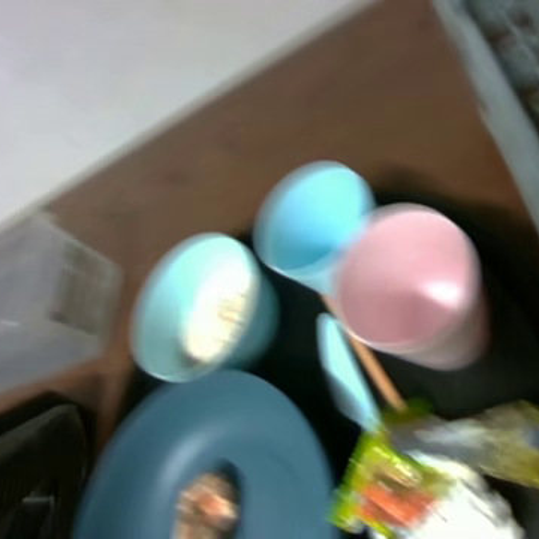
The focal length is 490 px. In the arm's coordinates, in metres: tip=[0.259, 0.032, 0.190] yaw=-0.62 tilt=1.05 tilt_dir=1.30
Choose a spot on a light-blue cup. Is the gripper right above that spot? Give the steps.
Light-blue cup: pixel (205, 252)
Spot straight below the gripper: (532, 508)
Error right in the image ≈ -0.215 m
Error up in the image ≈ 0.194 m
Image right, in the arm's axes = (cos(yaw), sin(yaw)) = (cos(-0.62), sin(-0.62)) = (0.814, -0.581)
Image up, in the arm's axes = (-sin(yaw), cos(yaw)) = (0.581, 0.814)
Move = error right * image right + error up * image up = -0.215 * (0.814, -0.581) + 0.194 * (0.581, 0.814) = (-0.062, 0.283) m
Goal = tip + move = (0.259, 0.032) + (-0.062, 0.283) = (0.197, 0.315) m
Length of the move = sqrt((-0.062)^2 + 0.283^2) = 0.290 m
Lined up (within 0.02 m)? 0.290 >= 0.02, so no
